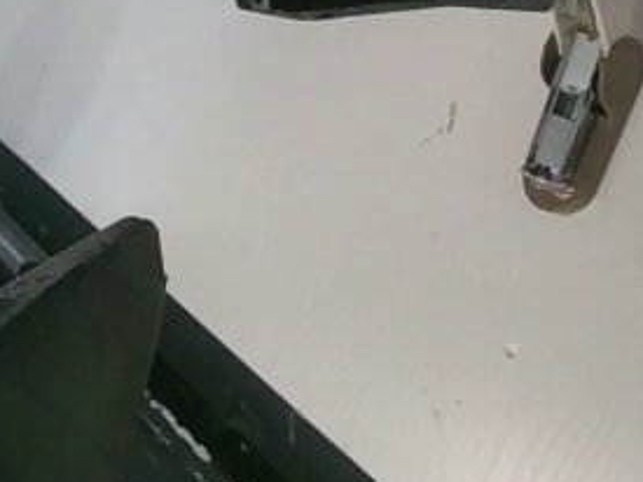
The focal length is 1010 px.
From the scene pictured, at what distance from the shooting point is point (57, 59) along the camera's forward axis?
58.5 centimetres

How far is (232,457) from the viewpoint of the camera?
443mm

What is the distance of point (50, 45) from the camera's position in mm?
593

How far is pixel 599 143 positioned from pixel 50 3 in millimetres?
383

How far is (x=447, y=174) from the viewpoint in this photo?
1.268 feet

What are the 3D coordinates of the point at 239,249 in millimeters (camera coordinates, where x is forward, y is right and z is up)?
(460, -35, -2)

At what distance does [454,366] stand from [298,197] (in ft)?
0.36

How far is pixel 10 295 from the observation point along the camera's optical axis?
0.380 feet

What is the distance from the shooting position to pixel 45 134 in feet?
1.91

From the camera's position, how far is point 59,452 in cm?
11.6

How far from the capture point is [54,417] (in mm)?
115

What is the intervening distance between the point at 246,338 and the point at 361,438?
0.254 ft

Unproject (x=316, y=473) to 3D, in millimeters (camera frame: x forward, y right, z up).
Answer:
(409, 0, -89)

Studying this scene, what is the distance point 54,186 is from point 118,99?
62mm

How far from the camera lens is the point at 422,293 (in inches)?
15.23

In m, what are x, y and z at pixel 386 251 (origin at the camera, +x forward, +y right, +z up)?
(0.402, 0.027, -0.003)
